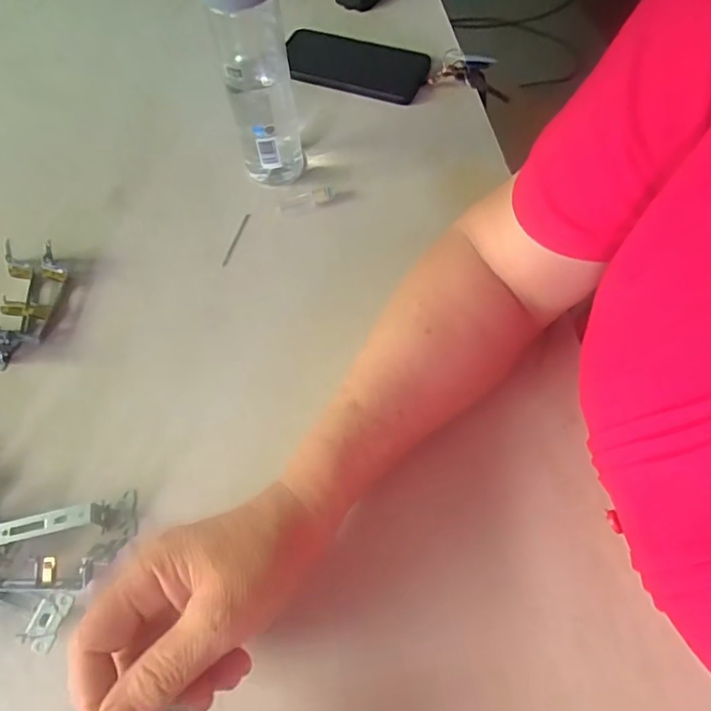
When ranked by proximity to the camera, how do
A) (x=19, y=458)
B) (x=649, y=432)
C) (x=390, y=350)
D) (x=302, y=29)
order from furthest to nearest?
(x=302, y=29) > (x=19, y=458) > (x=390, y=350) > (x=649, y=432)

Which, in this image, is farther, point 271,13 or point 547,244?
point 271,13

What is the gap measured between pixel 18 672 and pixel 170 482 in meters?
0.137

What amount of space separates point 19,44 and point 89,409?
0.512 metres

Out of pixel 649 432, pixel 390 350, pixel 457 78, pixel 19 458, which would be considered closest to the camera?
pixel 649 432

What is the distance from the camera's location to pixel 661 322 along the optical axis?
0.235 metres

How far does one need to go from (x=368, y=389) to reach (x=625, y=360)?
138mm

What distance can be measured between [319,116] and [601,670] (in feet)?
1.751

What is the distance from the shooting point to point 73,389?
0.402 m

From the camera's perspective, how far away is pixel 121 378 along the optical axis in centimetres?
40.9

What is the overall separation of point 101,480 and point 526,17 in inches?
96.33

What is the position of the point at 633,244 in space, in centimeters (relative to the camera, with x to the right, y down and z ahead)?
(12.9, -5.2, 24.4)

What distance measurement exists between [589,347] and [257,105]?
12.40 inches

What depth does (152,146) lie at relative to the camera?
619 millimetres

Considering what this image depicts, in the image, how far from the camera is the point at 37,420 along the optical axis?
39.3 cm

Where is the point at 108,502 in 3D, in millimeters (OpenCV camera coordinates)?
(-173, 102, 368)

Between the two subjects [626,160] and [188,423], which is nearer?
[626,160]

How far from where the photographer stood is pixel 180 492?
371 millimetres

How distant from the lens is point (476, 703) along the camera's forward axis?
0.304 m

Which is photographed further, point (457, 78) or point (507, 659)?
point (457, 78)

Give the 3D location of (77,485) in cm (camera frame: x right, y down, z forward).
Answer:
(-19.9, 9.2, 37.4)

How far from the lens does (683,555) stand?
226 mm

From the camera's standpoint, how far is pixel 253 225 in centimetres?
48.3
